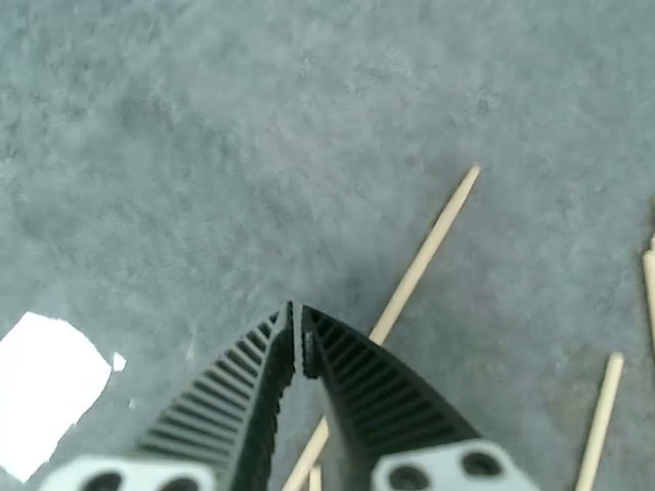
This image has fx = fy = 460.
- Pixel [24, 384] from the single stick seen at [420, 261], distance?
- 6.2 inches
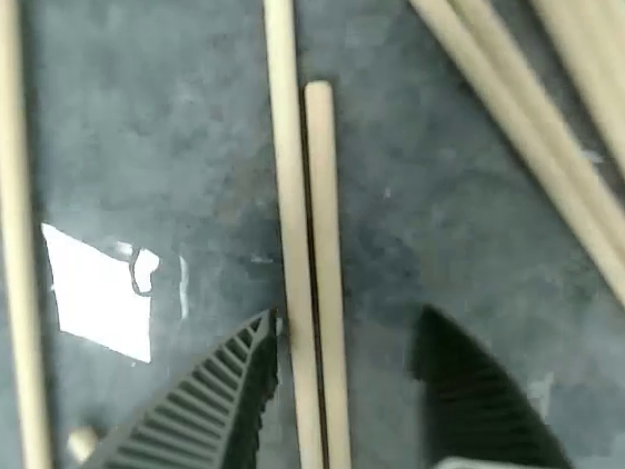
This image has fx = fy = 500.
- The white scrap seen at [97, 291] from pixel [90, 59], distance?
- 2.1 inches
